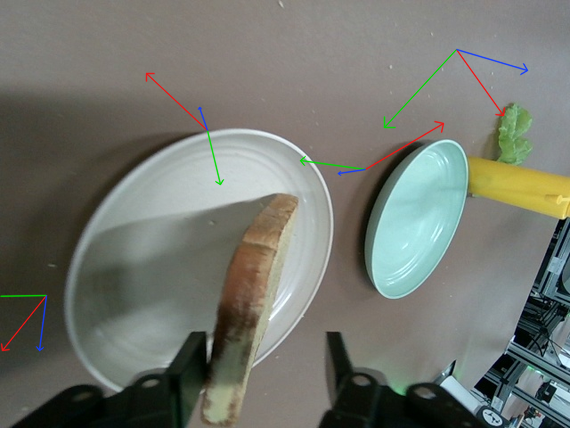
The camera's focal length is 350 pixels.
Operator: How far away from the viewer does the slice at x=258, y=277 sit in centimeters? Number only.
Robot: 14.8
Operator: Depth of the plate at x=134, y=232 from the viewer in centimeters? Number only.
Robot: 20.4
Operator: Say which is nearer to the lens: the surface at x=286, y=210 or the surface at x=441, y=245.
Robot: surface at x=286, y=210
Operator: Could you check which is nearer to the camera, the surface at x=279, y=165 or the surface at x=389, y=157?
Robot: surface at x=279, y=165
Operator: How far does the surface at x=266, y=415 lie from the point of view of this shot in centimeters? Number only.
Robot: 38.4
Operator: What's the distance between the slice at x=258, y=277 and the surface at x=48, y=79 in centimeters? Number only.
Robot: 13.9
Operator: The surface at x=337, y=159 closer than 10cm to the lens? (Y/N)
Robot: N
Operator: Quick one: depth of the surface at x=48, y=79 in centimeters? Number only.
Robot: 16.5
